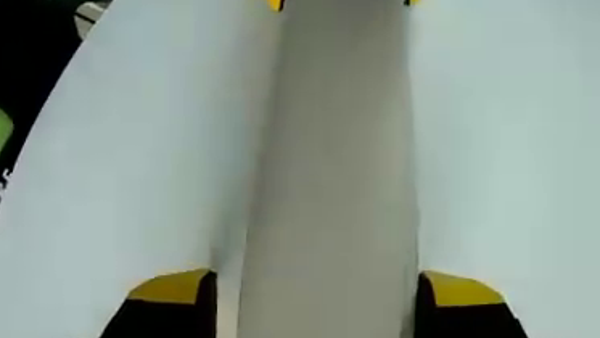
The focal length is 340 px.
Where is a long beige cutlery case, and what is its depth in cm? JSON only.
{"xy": [330, 189], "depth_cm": 10.2}
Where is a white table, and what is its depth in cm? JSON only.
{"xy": [563, 92], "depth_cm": 16.1}
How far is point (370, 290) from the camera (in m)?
0.089
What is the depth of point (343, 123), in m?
0.112
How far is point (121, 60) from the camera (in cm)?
17.1
